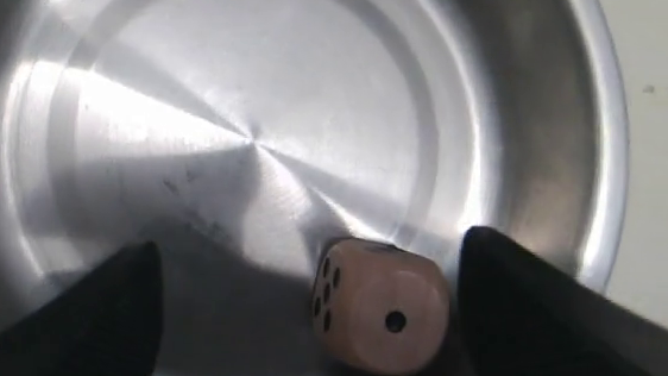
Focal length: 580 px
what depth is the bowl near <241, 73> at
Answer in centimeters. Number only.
17.9
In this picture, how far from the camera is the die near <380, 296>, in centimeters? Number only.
14.4
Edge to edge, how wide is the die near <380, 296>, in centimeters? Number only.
3.9
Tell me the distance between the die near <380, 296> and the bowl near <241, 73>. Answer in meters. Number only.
0.078
